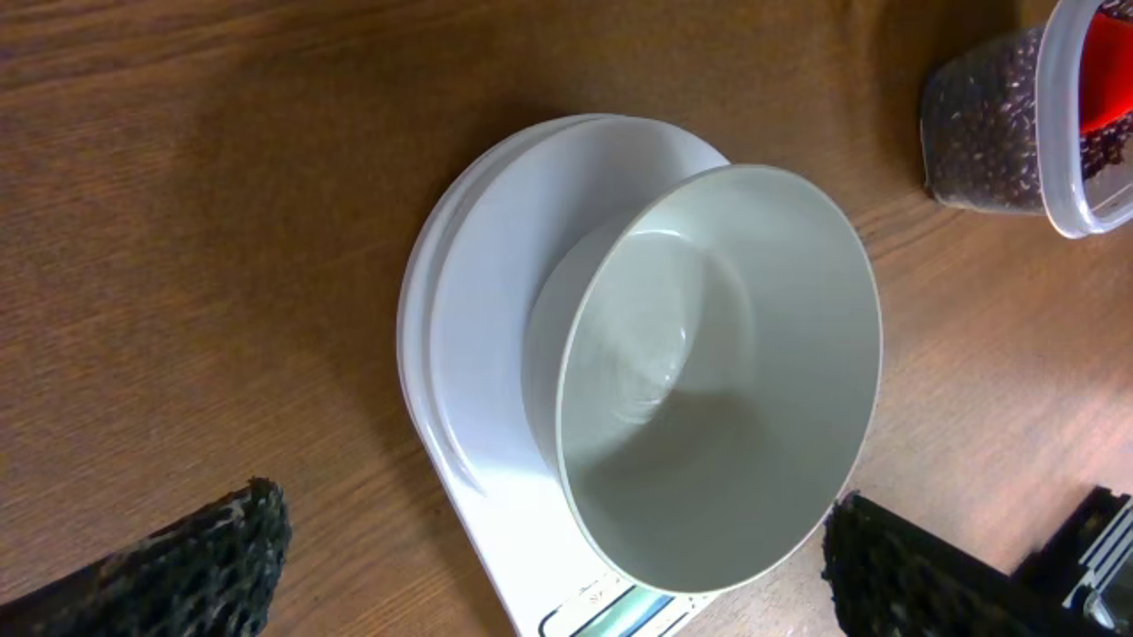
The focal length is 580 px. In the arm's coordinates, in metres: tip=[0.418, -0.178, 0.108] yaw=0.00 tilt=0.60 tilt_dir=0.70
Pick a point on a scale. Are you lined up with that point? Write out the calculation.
Scale: at (471, 319)
Where the gripper would land if it went straight down: (431, 410)
Gap right in the picture ≈ 0.011 m
Gap up in the picture ≈ 0.027 m
Picture right, in the arm's axes = (cos(yaw), sin(yaw)) = (cos(0.00), sin(0.00)) = (1.000, 0.000)
Picture up, in the arm's axes = (-sin(yaw), cos(yaw)) = (0.000, 1.000)
Move = gap right · picture right + gap up · picture up = 0.011 · (1.000, 0.000) + 0.027 · (0.000, 1.000) = (0.011, 0.027) m
Target = tip + move = (0.418, -0.178) + (0.011, 0.027) = (0.429, -0.151) m
Length of the move = √(0.011² + 0.027²) = 0.029 m
Lined up (within 0.02 m)? 0.029 ≥ 0.02, so no
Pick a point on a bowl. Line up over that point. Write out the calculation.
Bowl: at (710, 407)
Where the gripper would land if it went straight down: (431, 410)
Gap right in the picture ≈ 0.101 m
Gap up in the picture ≈ -0.009 m
Picture right, in the arm's axes = (cos(yaw), sin(yaw)) = (cos(0.00), sin(0.00)) = (1.000, 0.000)
Picture up, in the arm's axes = (-sin(yaw), cos(yaw)) = (0.000, 1.000)
Move = gap right · picture right + gap up · picture up = 0.101 · (1.000, 0.000) + (-0.009) · (0.000, 1.000) = (0.101, -0.009) m
Target = tip + move = (0.418, -0.178) + (0.101, -0.009) = (0.519, -0.187) m
Length of the move = √(0.101² + (-0.009)²) = 0.101 m
Already lined up (within 0.02 m)? 0.101 ≥ 0.02, so no
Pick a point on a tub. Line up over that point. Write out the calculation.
Tub: at (1063, 177)
Where the gripper would land if it went straight down: (431, 410)
Gap right in the picture ≈ 0.281 m
Gap up in the picture ≈ 0.086 m
Picture right, in the arm's axes = (cos(yaw), sin(yaw)) = (cos(0.00), sin(0.00)) = (1.000, 0.000)
Picture up, in the arm's axes = (-sin(yaw), cos(yaw)) = (0.000, 1.000)
Move = gap right · picture right + gap up · picture up = 0.281 · (1.000, 0.000) + 0.086 · (0.000, 1.000) = (0.281, 0.086) m
Target = tip + move = (0.418, -0.178) + (0.281, 0.086) = (0.699, -0.092) m
Length of the move = √(0.281² + 0.086²) = 0.294 m
Already lined up (within 0.02 m)? 0.294 ≥ 0.02, so no
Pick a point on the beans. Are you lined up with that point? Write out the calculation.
Beans: at (983, 122)
Where the gripper would land if it went straight down: (431, 410)
Gap right in the picture ≈ 0.279 m
Gap up in the picture ≈ 0.117 m
Picture right, in the arm's axes = (cos(yaw), sin(yaw)) = (cos(0.00), sin(0.00)) = (1.000, 0.000)
Picture up, in the arm's axes = (-sin(yaw), cos(yaw)) = (0.000, 1.000)
Move = gap right · picture right + gap up · picture up = 0.279 · (1.000, 0.000) + 0.117 · (0.000, 1.000) = (0.279, 0.117) m
Target = tip + move = (0.418, -0.178) + (0.279, 0.117) = (0.697, -0.061) m
Length of the move = √(0.279² + 0.117²) = 0.303 m
Lined up (within 0.02 m)? 0.303 ≥ 0.02, so no
